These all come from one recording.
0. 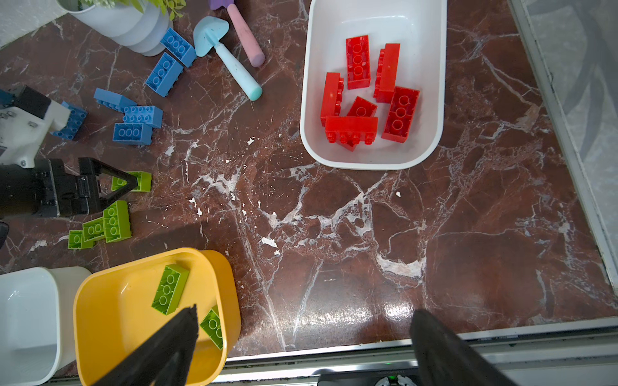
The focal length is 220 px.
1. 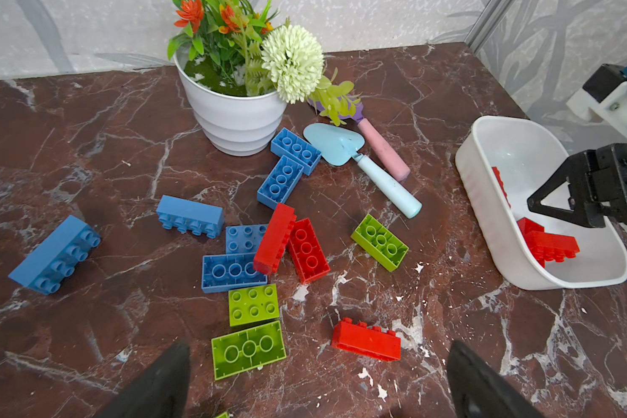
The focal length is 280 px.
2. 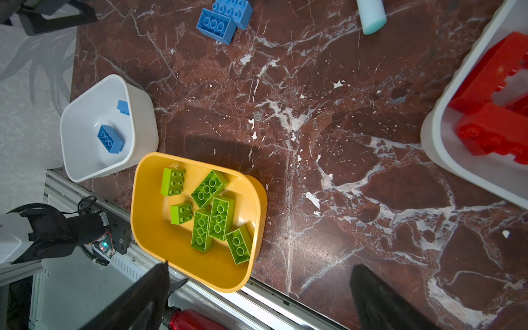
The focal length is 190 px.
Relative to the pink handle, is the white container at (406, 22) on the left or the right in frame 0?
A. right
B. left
A
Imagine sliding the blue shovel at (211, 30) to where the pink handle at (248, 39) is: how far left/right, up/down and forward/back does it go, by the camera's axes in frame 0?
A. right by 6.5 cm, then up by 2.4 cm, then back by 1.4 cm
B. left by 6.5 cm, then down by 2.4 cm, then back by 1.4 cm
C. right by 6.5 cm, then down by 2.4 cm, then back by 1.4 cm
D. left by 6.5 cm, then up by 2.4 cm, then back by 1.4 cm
C
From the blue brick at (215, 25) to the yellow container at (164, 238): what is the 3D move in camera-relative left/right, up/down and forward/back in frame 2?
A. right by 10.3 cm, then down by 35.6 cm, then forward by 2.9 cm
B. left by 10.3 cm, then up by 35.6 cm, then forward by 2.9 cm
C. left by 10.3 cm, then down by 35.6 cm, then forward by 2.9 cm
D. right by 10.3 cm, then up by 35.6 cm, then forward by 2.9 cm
C
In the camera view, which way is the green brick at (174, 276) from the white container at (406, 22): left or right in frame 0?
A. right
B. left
B
